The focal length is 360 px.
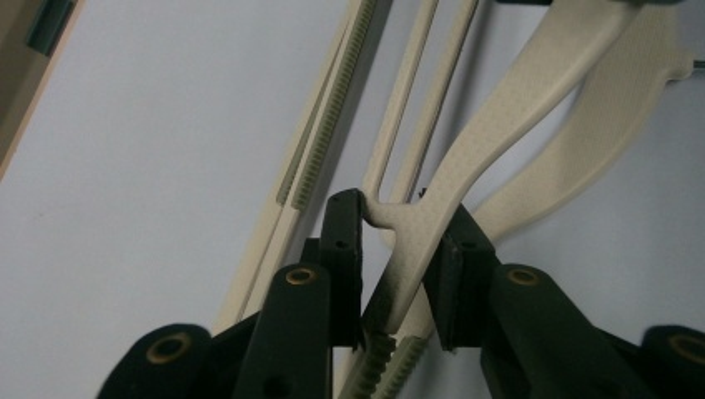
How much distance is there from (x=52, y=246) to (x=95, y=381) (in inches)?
4.37

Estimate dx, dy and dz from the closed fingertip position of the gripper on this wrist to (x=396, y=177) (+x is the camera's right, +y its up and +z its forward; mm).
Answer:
(6, 16, 20)

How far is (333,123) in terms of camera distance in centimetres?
16.2

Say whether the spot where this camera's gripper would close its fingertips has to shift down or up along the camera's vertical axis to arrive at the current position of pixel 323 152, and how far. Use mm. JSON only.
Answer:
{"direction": "up", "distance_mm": 28}

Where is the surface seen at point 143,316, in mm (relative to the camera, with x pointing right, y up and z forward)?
(-104, -58, 177)

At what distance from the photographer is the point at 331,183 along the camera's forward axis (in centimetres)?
15.2

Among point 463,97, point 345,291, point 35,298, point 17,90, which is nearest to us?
point 345,291

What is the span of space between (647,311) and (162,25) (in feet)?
1.055

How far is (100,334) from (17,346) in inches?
3.19

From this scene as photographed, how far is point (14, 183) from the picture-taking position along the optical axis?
29.8 cm

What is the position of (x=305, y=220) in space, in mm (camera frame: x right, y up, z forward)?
(-20, -9, 154)

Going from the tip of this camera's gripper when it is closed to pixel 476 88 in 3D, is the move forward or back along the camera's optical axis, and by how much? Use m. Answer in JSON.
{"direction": "forward", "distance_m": 0.022}

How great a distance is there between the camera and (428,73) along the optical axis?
14.7 centimetres

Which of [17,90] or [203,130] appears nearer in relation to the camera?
[203,130]

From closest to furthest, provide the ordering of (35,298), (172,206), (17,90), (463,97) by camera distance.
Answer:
(463,97)
(172,206)
(35,298)
(17,90)

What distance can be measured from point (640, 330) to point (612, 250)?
21 mm

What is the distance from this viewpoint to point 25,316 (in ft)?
0.740

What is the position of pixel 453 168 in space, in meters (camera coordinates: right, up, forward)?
(0.020, 0.006, 0.072)

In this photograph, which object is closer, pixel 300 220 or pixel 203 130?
pixel 300 220

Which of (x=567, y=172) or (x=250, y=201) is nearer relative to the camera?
(x=567, y=172)

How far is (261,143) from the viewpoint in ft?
0.585

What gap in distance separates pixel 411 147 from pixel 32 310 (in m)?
0.257

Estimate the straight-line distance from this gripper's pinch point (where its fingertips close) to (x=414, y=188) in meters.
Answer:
0.019

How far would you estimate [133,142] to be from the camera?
233 mm

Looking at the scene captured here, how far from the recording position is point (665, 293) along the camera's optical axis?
0.301 ft

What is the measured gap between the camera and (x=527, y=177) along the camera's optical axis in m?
0.114

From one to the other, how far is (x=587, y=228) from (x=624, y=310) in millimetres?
23
